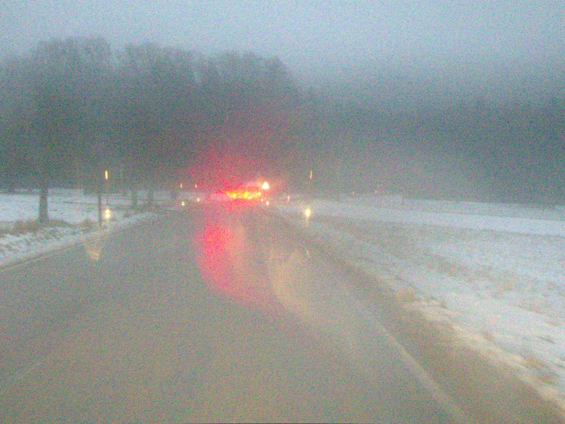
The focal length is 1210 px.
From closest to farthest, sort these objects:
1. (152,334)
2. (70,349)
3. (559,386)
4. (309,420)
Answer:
(309,420) → (559,386) → (70,349) → (152,334)

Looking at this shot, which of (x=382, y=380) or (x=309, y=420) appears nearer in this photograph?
(x=309, y=420)

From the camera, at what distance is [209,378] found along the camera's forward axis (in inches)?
390

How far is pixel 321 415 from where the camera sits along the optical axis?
8.32 metres

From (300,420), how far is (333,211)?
132 ft

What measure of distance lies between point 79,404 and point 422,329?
5511 millimetres

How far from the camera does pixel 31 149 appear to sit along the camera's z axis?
53.0 meters

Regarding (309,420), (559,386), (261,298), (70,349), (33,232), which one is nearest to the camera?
(309,420)

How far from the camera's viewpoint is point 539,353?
40.7 feet

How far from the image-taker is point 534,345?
13.0 metres

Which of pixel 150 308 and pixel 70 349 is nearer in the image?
pixel 70 349

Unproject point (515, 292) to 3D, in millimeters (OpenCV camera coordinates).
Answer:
(4199, 1437, 21928)

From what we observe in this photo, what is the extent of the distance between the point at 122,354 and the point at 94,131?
4343 cm

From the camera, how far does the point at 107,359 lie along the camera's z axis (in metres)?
11.0

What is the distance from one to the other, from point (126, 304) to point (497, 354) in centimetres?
617

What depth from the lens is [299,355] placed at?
1118 cm

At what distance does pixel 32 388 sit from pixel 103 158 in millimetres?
44966

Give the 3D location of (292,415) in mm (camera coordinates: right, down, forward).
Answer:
(73, 1386, 8314)

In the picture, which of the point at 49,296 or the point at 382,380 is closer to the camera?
the point at 382,380

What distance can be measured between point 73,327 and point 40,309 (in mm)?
1921

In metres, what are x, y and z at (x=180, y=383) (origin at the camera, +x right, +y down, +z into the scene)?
(-0.81, 1.34, 9.53)

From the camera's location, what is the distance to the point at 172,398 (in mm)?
8907

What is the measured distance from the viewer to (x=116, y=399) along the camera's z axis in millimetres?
8792
